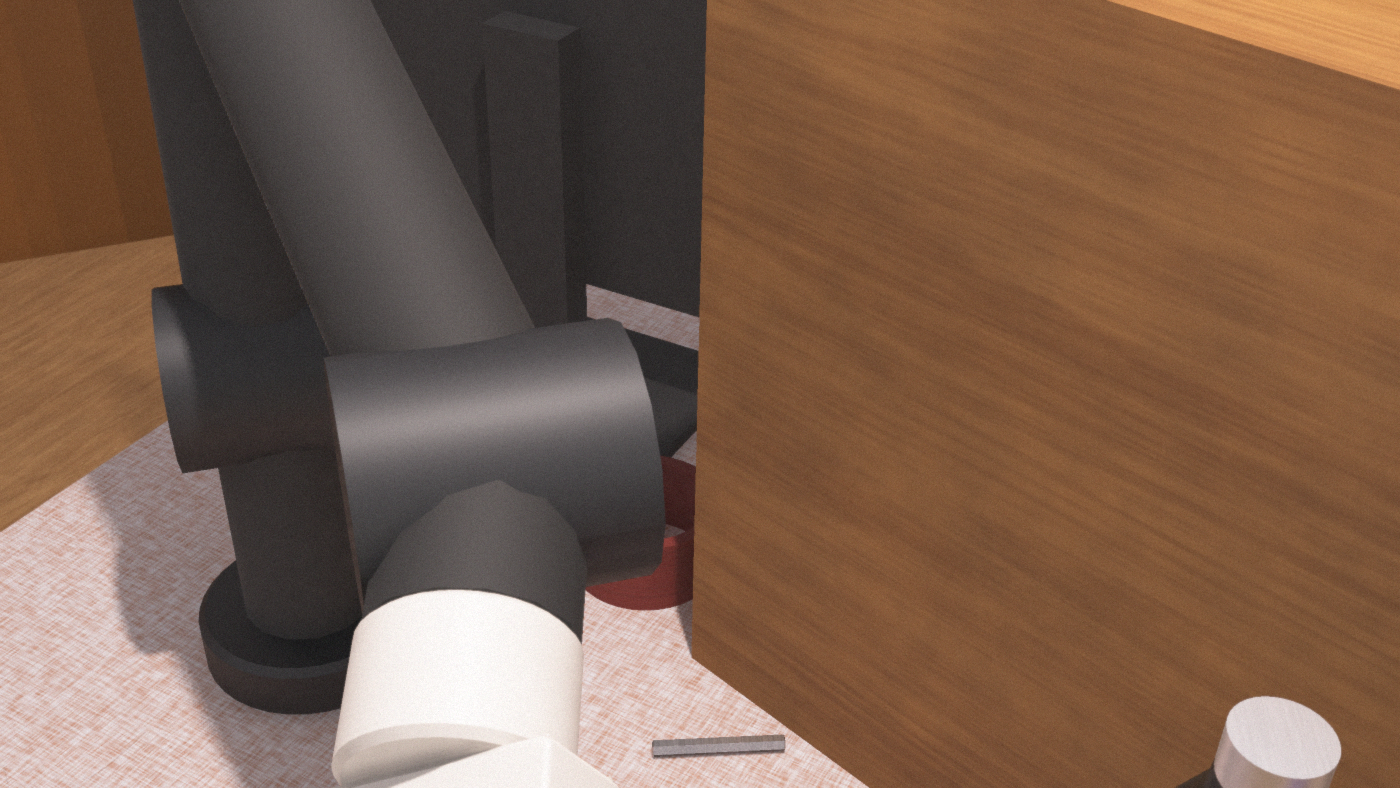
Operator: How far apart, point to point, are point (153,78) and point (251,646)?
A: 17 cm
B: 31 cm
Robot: B
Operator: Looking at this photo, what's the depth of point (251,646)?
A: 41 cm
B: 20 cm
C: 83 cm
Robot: C
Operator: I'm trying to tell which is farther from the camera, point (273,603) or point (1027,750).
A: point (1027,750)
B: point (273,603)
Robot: B
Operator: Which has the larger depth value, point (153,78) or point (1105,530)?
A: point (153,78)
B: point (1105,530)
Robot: A
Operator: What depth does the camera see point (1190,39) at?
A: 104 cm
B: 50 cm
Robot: B
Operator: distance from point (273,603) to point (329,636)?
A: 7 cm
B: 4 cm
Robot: B
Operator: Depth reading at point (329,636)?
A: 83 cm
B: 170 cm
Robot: A
